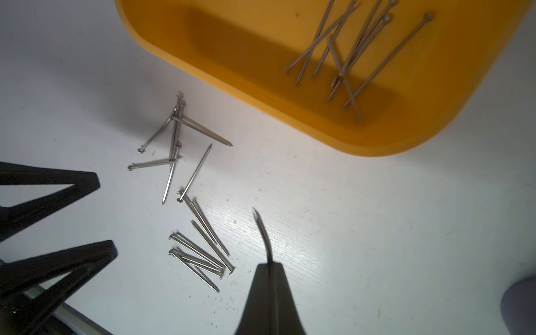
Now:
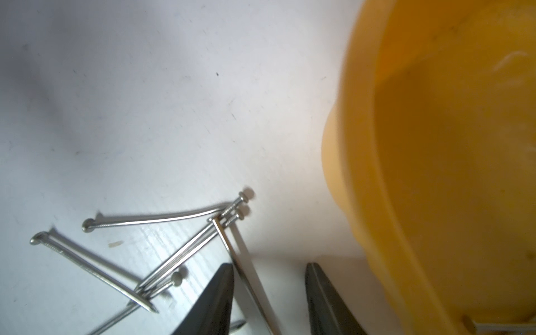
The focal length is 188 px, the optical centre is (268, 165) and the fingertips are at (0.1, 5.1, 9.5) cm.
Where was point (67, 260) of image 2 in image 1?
[143, 169]
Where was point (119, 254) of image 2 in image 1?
[157, 155]
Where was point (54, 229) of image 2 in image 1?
[133, 163]
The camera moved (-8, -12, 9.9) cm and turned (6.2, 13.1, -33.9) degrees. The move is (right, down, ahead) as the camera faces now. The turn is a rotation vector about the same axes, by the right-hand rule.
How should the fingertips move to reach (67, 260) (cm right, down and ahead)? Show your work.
Same point in image 1: (143, 169)
Lens distortion: small
With the camera's turn undone = (143, 169) rotated by (-6.2, -13.1, 33.9) degrees = (92, 93)
Disparity in y = 93 - 260 = -167 px
Pixels from centre = 93 - 165 = -72 px
Depth = (focal length * move down - pixels from centre * move ahead) / disparity = (188 * (-12) - (-72) * 9.9) / (-167) = (-2256 - (-712.8)) / (-167) = -1543.2 / (-167) = 9.2 cm
Right of the camera ≈ -9.8 cm
Down from the camera ≈ 4.4 cm
Offset = (right, down, depth) - fingertips = (-9.8, 4.4, 9.2) - (0.1, 5.1, 9.5) = (-9.9, -0.7, -0.3) cm
Between the fingers? no
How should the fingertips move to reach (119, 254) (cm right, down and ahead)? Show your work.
Same point in image 1: (157, 155)
Lens distortion: small
With the camera's turn undone = (157, 155) rotated by (-6.2, -13.1, 33.9) degrees = (119, 91)
Disparity in y = 91 - 254 = -163 px
Pixels from centre = 91 - 165 = -74 px
Depth = (focal length * move down - pixels from centre * move ahead) / disparity = (188 * (-12) - (-74) * 9.9) / (-163) = (-2256 - (-732.6)) / (-163) = -1523.4 / (-163) = 9.3 cm
Right of the camera ≈ -7.3 cm
Down from the camera ≈ 4.2 cm
Offset = (right, down, depth) - fingertips = (-7.3, 4.2, 9.3) - (0.1, 5.1, 9.5) = (-7.4, -0.9, -0.2) cm
Between the fingers? no
